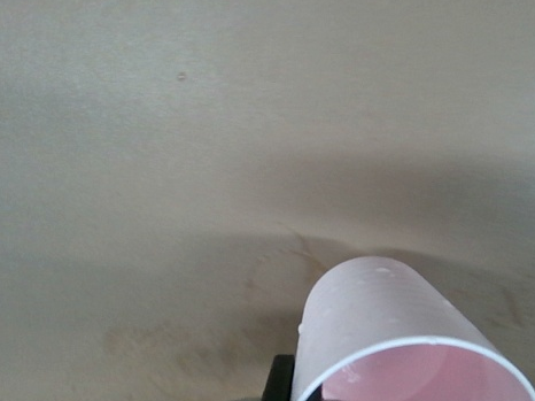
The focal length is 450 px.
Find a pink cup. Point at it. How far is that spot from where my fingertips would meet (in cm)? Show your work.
Where the fingertips would meet: at (297, 398), depth ≈ 16.4 cm
Pink cup: at (442, 377), depth ≈ 19.2 cm
Forward = object depth - fingertip depth = 19.2 - 16.4 = 2.8 cm
Right of the fingertips ≈ 6.1 cm
Down from the fingertips ≈ 0.2 cm
Total distance = √(forward² + right² + down²) = √(2.8² + 6.1² + 0.2²) = 6.7 cm
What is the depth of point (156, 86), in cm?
20.0
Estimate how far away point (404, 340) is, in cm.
12.0
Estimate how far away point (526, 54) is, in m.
0.201
